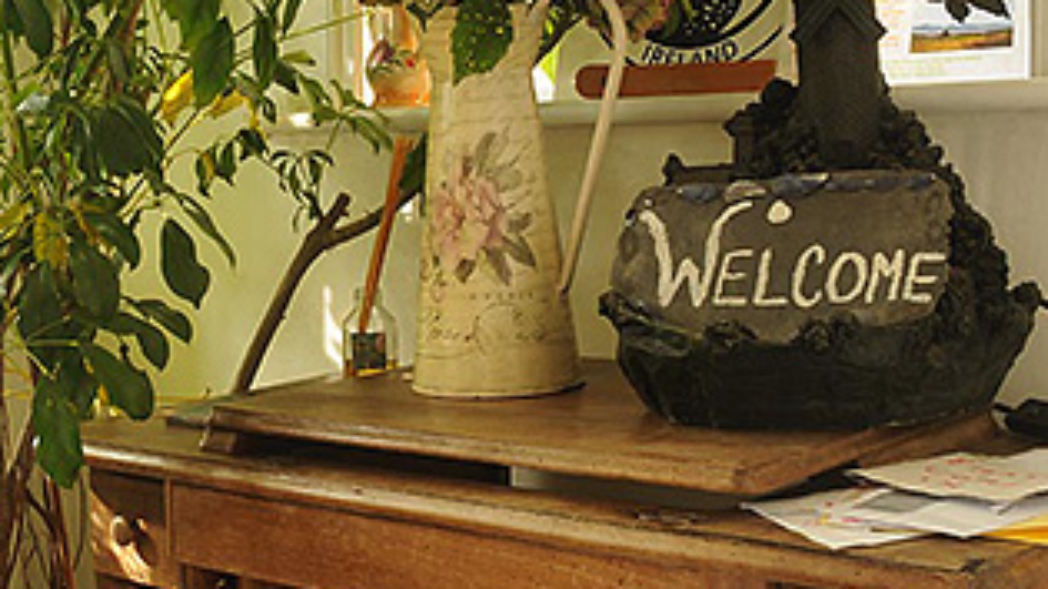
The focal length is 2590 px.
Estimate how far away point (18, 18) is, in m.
2.50
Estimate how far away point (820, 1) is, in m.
2.33
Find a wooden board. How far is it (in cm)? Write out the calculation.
Pixel: (560, 434)
Opposite edges: (207, 414), (986, 434)
Size in pixels = √((986 − 207)² + (434 − 414)²) = 779 px
True size ≈ 68.8 cm
Depth = focal length × true size ÷ size in pixels = 2590 × 68.8 ÷ 779 = 228.7 cm
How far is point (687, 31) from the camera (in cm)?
273.8
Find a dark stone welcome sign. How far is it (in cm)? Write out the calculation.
Pixel: (806, 301)
Opposite edges: (607, 294), (1029, 314)
Size in pixels = √((1029 − 607)² + (314 − 294)²) = 422 px
True size ≈ 36.3 cm
Depth = focal length × true size ÷ size in pixels = 2590 × 36.3 ÷ 422 = 222.8 cm
